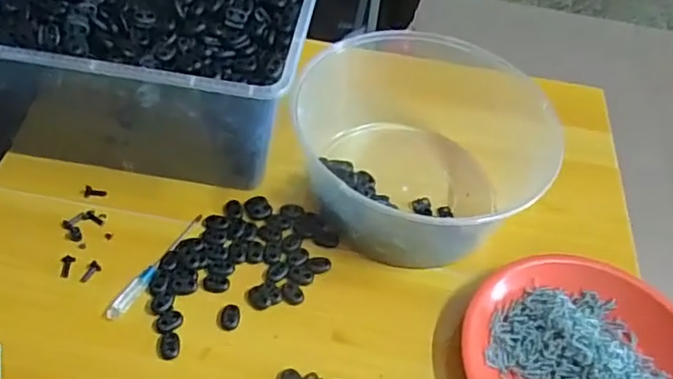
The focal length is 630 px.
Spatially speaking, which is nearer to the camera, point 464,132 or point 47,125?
point 47,125

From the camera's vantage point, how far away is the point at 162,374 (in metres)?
0.461

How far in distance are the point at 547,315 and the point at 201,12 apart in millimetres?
400

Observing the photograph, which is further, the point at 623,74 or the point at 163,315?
the point at 623,74

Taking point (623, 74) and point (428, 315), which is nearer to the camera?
point (428, 315)

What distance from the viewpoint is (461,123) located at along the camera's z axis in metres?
0.626

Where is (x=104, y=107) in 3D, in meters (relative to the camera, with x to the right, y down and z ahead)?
(-0.200, -0.071, 0.533)

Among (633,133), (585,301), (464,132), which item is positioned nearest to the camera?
(585,301)

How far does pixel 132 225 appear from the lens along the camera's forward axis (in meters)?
0.549

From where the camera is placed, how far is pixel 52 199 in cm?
55.3

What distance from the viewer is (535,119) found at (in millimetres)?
573

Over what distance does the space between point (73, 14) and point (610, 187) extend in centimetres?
53.4

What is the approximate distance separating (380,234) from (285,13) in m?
0.229

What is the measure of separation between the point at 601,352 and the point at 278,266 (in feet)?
0.862

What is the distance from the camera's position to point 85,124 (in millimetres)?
540

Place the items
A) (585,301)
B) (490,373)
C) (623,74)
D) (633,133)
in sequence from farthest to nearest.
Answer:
(623,74) → (633,133) → (585,301) → (490,373)

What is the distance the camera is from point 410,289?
531 mm

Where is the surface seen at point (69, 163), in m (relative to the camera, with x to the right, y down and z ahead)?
(-0.252, -0.024, 0.581)

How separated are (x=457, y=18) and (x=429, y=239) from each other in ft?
5.475

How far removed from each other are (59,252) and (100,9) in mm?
224

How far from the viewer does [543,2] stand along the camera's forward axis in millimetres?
1832

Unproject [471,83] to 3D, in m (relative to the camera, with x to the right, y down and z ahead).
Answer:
(0.129, -0.101, 0.606)

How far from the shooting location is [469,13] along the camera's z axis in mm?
2062
